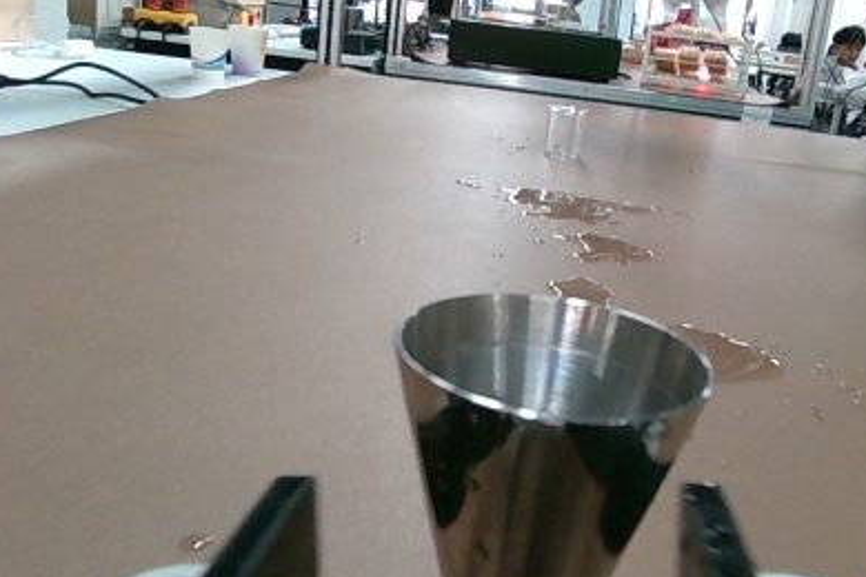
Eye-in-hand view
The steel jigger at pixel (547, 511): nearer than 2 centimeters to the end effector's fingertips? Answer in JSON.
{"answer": false}
